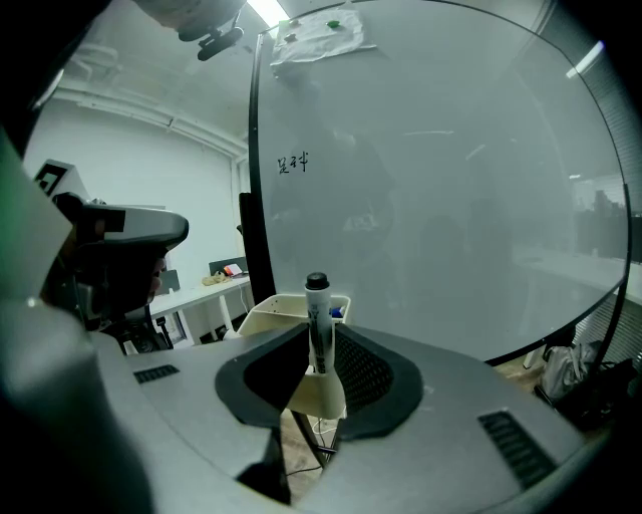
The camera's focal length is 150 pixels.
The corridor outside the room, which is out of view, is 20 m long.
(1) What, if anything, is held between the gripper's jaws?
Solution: The gripper is holding an upright marker with a black cap.
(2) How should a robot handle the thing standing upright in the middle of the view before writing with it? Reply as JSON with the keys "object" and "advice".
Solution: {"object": "marker", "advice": "Grip the barrel firmly without crushing it, and pull the cap straight off before writing."}
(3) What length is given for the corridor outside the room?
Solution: 20 m
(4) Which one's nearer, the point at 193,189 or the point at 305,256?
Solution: The point at 305,256
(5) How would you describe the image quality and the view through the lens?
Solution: The view is a wide fisheye with dark corners and a slight greenish tint, and the nearest parts at the left edge are blurred.
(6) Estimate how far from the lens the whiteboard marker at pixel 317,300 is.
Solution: ~97 millimeters
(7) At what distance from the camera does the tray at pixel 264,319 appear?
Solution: ~175 millimeters
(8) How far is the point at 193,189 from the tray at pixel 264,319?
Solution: ~2460 millimeters
